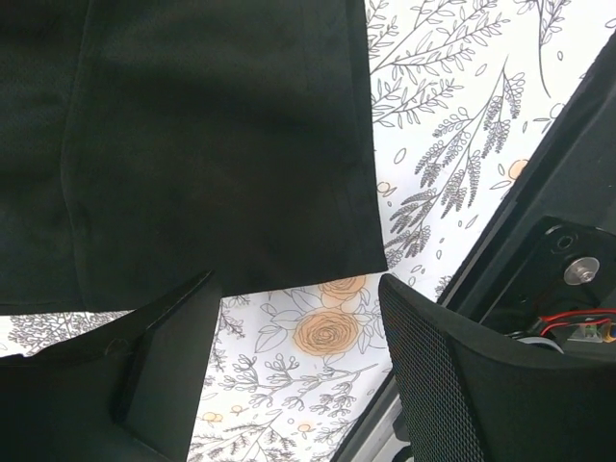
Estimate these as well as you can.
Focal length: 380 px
<question>right of the claw: the black cloth @ (185,139)? (yes/no)</question>
<answer>No</answer>
<question>Quick check: fingertips to the black cloth @ (185,139), along the approach axis, how far? A rough figure will do. Reply in plain English.</question>
<answer>0.05 m ahead.</answer>
